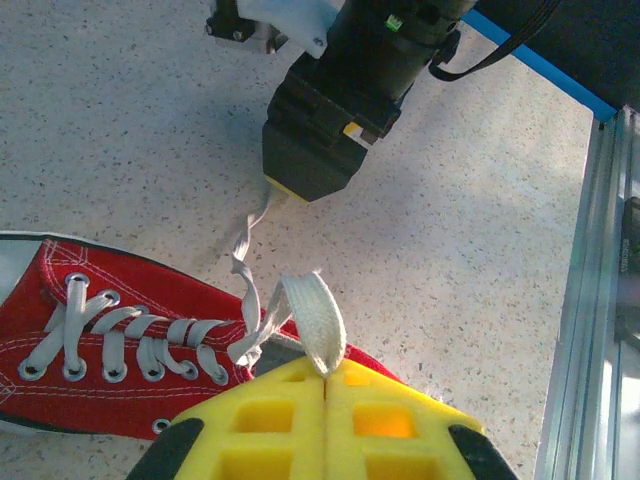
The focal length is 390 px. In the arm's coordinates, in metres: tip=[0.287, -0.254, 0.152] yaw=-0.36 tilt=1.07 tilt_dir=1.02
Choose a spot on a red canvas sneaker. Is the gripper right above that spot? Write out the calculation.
Red canvas sneaker: pixel (112, 347)
Where the gripper would land: (325, 382)
Gap right in the picture ≈ -0.065 m
Gap up in the picture ≈ 0.027 m
Picture right, in the arm's axes = (cos(yaw), sin(yaw)) = (cos(-0.36), sin(-0.36)) = (0.936, -0.352)
Picture up, in the arm's axes = (-sin(yaw), cos(yaw)) = (0.352, 0.936)
Move = gap right × picture right + gap up × picture up = -0.065 × (0.936, -0.352) + 0.027 × (0.352, 0.936) = (-0.051, 0.048) m
New position = tip + move = (0.287, -0.254) + (-0.051, 0.048) = (0.236, -0.206) m
Distance to move = √((-0.051)² + 0.048²) = 0.070 m
Lined up (within 0.02 m)? 0.070 ≥ 0.02, so no
